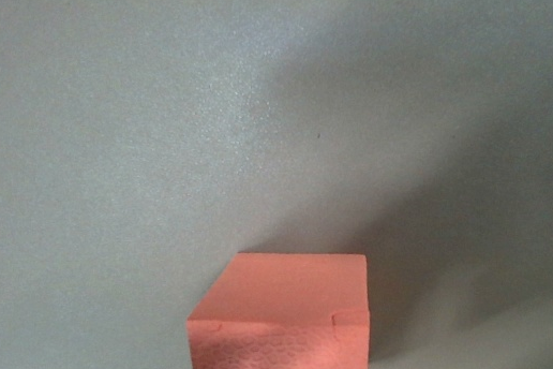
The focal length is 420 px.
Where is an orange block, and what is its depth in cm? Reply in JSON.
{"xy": [279, 328], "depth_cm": 13.4}
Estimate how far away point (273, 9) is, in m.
0.157
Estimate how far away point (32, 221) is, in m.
0.191
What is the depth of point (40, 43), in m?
0.166
